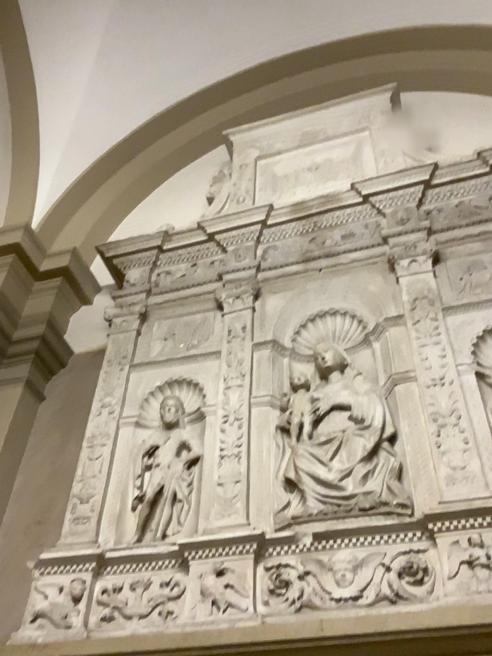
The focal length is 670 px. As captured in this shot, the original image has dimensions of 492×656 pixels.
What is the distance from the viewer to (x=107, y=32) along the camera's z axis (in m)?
4.20

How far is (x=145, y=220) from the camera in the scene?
163 inches

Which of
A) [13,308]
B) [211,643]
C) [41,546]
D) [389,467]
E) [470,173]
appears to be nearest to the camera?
[211,643]

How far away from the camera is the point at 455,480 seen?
7.09ft

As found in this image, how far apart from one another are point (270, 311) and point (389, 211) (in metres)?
0.74

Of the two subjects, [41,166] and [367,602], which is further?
[41,166]

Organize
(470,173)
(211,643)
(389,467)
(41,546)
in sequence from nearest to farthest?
(211,643) < (389,467) < (41,546) < (470,173)

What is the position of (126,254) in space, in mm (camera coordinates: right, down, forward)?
(-639, -390, 3589)

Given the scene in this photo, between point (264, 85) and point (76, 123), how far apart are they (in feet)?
4.14

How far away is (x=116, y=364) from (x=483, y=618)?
185 centimetres

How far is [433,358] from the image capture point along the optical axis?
2516 millimetres

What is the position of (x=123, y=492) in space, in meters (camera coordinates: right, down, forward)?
(-0.47, 0.63, 2.54)

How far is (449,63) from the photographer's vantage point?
403 cm

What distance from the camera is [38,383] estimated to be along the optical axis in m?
3.28

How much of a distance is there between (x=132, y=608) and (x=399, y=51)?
356 centimetres

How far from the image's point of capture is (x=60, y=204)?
404 cm

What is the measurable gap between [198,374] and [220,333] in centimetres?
24

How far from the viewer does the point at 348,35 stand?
168 inches

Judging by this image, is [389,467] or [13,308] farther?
[13,308]

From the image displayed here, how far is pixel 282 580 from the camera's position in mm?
2064

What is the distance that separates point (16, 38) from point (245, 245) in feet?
7.04

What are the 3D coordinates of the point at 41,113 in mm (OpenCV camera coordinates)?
(-1261, -1322, 4145)

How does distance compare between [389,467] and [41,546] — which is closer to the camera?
[389,467]
